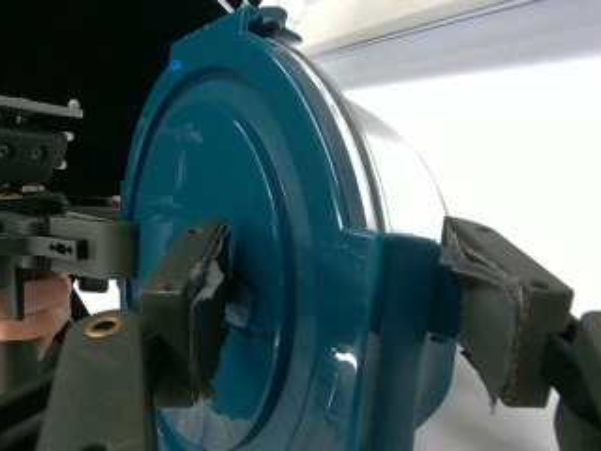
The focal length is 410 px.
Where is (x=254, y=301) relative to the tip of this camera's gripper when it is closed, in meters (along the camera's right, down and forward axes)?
(-0.019, 0.011, -0.018)

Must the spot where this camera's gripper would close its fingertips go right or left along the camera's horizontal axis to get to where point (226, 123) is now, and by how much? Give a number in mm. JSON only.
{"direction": "left", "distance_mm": 29}

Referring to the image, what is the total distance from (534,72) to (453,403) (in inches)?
5.89

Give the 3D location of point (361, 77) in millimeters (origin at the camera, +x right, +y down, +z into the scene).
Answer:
(42, -102, 282)

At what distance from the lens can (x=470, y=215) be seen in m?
0.17

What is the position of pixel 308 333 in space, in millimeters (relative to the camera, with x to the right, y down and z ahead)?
(2, 21, 80)

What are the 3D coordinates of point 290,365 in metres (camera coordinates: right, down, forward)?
(-0.002, 0.029, 0.083)

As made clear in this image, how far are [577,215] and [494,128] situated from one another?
0.06 meters

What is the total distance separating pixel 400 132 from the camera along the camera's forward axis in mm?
228

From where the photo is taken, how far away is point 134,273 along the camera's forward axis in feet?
0.65

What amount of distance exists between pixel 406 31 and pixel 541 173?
15.3 centimetres

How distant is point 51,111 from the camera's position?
0.766 ft

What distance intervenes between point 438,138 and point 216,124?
5.13 inches

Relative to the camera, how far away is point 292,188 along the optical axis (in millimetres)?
86

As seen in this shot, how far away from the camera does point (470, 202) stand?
17.7 cm

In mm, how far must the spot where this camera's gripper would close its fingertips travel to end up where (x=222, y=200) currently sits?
33

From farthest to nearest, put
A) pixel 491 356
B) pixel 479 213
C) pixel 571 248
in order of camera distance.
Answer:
pixel 479 213 → pixel 571 248 → pixel 491 356

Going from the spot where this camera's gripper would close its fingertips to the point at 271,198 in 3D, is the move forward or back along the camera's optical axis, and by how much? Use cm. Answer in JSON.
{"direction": "back", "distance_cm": 2.4}

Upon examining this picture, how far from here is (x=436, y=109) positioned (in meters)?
0.22

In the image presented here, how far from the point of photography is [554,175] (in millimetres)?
157

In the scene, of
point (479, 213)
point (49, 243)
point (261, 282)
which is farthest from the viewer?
point (49, 243)

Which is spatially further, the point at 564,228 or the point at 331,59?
the point at 331,59

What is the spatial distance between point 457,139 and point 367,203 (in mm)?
142

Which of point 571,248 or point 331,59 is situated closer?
point 571,248

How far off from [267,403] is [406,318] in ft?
0.12

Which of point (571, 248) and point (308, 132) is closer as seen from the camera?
point (308, 132)

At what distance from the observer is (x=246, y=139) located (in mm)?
99
